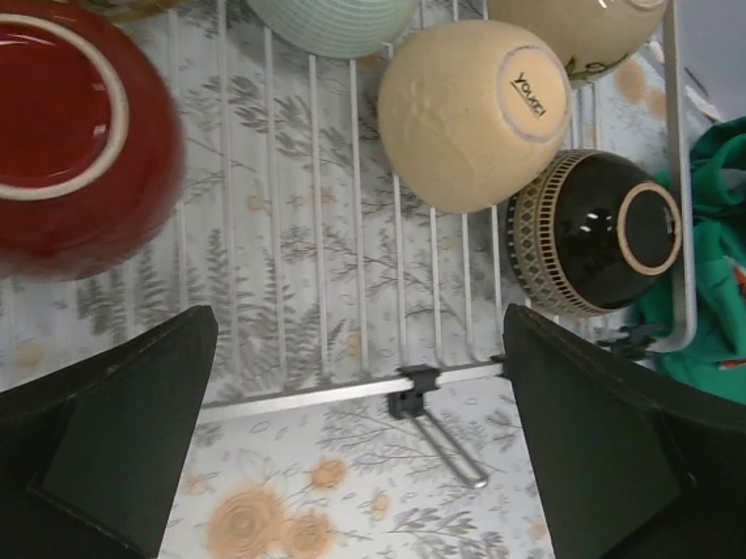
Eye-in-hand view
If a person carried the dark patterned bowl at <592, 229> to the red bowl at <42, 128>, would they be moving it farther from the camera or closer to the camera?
closer
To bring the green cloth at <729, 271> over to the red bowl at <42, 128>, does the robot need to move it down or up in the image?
up
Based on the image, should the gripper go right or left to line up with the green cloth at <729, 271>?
right
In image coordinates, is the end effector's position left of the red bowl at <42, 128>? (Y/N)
N
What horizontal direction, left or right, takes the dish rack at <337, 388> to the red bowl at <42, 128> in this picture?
left
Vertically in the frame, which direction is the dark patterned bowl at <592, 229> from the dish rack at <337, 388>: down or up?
up
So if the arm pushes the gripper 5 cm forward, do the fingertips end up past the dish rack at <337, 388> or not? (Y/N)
Y
